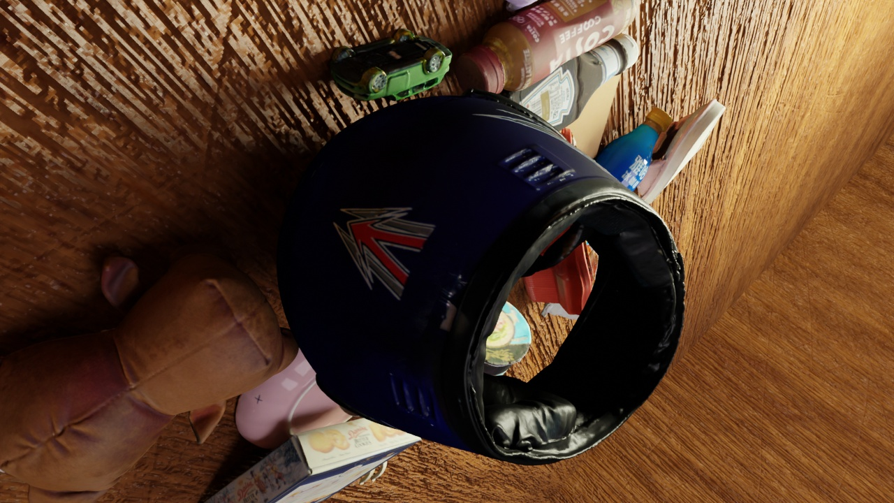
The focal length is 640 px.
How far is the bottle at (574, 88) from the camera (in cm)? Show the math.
Edge pixels: (525, 107), (639, 45)
Physical size ~ 12.5 cm
Apparent size = sqrt((639 - 525)**2 + (107 - 45)**2) = 130 px
Distance from the camera = focal length * physical size / apparent size = 640 * 12.5 / 130 = 61.5 cm
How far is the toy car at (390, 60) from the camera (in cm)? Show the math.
Edge pixels: (335, 84), (449, 50)
Physical size ~ 8.4 cm
Apparent size = sqrt((449 - 335)**2 + (84 - 50)**2) = 119 px
Distance from the camera = focal length * physical size / apparent size = 640 * 8.4 / 119 = 45.2 cm
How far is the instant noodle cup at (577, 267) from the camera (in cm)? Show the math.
Edge pixels: (572, 133), (531, 300)
Physical size ~ 18.6 cm
Apparent size = sqrt((572 - 531)**2 + (300 - 133)**2) = 172 px
Distance from the camera = focal length * physical size / apparent size = 640 * 18.6 / 172 = 69.2 cm
